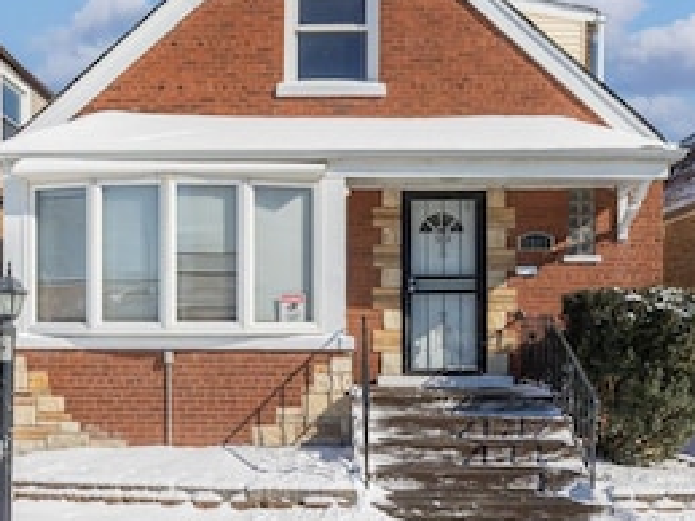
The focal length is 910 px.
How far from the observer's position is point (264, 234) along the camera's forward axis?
10927 mm

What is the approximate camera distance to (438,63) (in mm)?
12108

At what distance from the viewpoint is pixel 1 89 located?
1741 centimetres

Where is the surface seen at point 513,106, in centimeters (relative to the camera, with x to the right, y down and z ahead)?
(214, -196, 1202)

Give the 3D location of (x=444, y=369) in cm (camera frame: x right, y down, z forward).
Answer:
(130, 148, 1224)

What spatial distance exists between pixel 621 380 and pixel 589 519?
2063 mm

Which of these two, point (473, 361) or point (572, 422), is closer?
point (572, 422)

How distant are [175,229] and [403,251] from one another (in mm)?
3200

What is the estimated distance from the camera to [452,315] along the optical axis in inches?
483

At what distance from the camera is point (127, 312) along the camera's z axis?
426 inches

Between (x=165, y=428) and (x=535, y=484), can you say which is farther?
(x=165, y=428)

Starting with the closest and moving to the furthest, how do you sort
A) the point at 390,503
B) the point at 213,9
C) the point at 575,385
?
the point at 390,503 < the point at 575,385 < the point at 213,9

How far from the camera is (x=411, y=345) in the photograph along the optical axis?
12.3 meters

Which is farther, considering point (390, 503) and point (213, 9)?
point (213, 9)

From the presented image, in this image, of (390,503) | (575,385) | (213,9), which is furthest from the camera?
(213,9)

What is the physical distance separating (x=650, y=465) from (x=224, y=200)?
18.8 ft

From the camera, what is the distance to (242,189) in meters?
10.8

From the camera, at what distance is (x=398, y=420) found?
33.1ft

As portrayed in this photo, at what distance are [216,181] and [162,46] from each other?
234 cm

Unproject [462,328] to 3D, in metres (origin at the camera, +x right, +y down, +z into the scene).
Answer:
(1.55, 0.94, 12.25)

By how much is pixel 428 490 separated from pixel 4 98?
41.6ft

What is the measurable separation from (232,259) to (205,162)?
116 centimetres

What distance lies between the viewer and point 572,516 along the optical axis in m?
8.44
